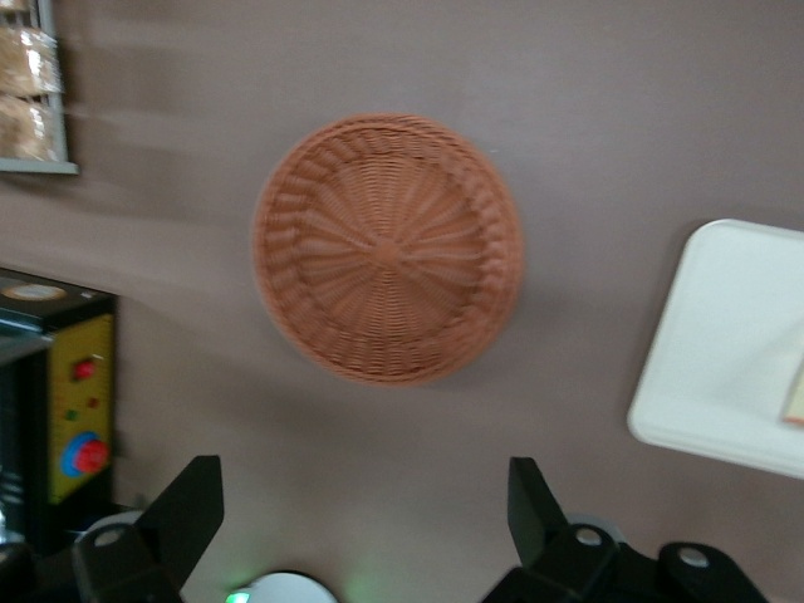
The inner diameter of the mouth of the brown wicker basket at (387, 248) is 27.6 centimeters.
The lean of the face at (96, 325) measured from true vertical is 3 degrees.
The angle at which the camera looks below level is 74 degrees.
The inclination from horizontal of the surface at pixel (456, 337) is 46 degrees.
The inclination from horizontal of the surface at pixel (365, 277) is 1 degree.
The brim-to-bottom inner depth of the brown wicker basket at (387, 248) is 4.9 centimeters.
